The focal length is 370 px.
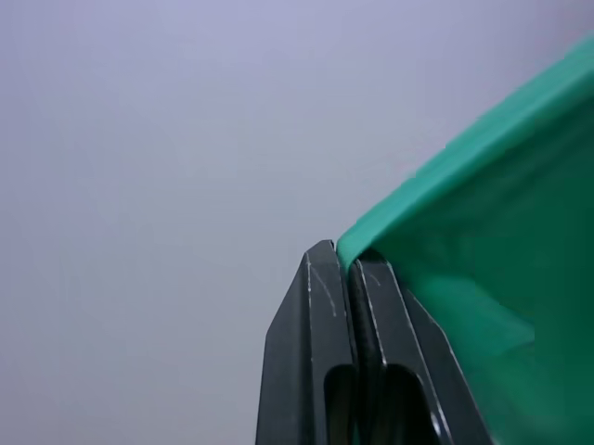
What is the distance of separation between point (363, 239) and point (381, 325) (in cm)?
3.0

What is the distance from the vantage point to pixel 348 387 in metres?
0.06

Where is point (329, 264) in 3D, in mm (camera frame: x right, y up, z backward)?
(7, -9, -76)

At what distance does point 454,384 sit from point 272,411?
30 mm

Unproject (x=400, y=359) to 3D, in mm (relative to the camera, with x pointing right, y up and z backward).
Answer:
(18, -23, -61)

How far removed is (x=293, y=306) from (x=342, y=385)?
1.7 cm

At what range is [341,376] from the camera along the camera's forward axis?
0.06m

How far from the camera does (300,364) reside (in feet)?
0.20

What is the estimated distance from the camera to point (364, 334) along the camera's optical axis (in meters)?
0.07

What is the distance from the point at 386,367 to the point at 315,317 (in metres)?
0.01

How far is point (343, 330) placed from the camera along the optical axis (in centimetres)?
6.5

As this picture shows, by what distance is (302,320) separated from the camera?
66 millimetres

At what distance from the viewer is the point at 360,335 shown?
67 mm

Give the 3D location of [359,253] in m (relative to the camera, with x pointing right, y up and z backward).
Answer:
(0.014, -0.007, -0.081)

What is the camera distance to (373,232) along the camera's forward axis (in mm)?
96

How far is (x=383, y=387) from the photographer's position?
61 mm
